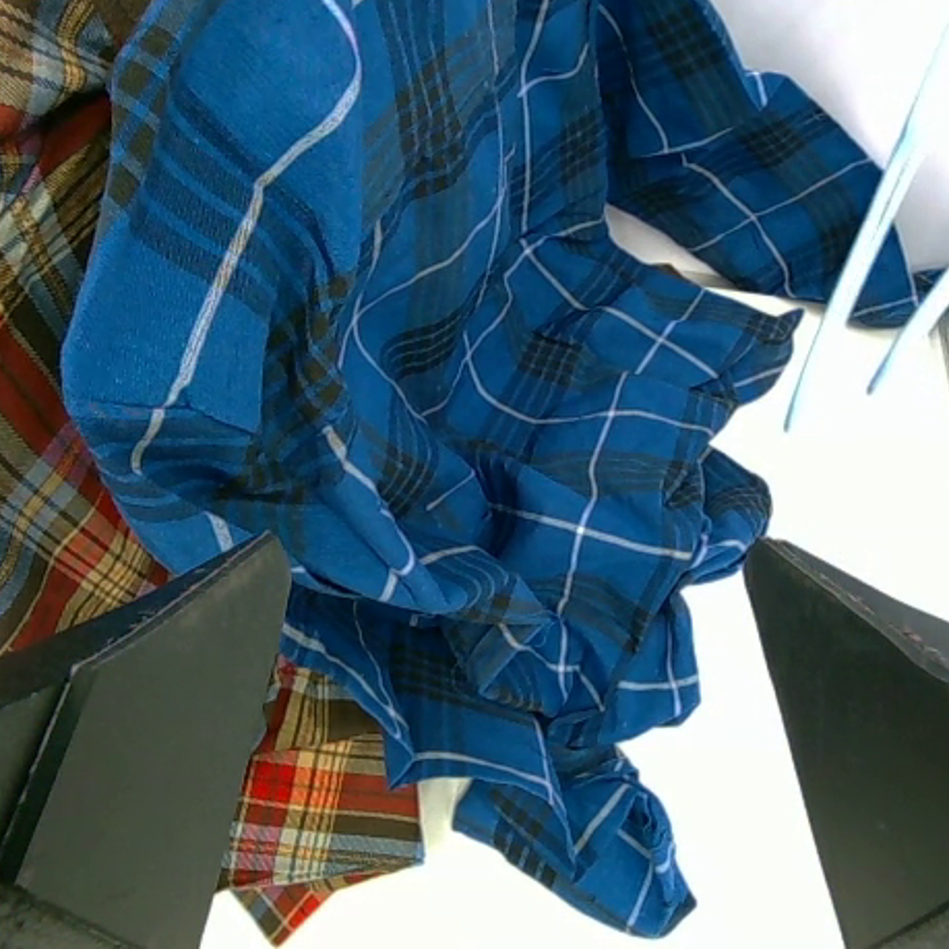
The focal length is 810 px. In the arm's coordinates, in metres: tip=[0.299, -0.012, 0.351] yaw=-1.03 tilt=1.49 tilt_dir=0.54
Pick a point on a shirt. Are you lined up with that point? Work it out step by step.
Shirt: at (369, 338)
Where the gripper would land, going straight down: (519, 868)
Error right in the image ≈ -0.072 m
Error up in the image ≈ 0.188 m
Image right, in the arm's axes = (cos(yaw), sin(yaw)) = (cos(-1.03), sin(-1.03)) = (0.515, -0.857)
Image up, in the arm's axes = (-sin(yaw), cos(yaw)) = (0.857, 0.515)
Move = error right · image right + error up · image up = -0.072 · (0.515, -0.857) + 0.188 · (0.857, 0.515) = (0.124, 0.159) m
New position = tip + move = (0.299, -0.012) + (0.124, 0.159) = (0.423, 0.147) m
Length of the move = √(0.124² + 0.159²) = 0.202 m
Lined up (within 0.02 m)? 0.202 ≥ 0.02, so no
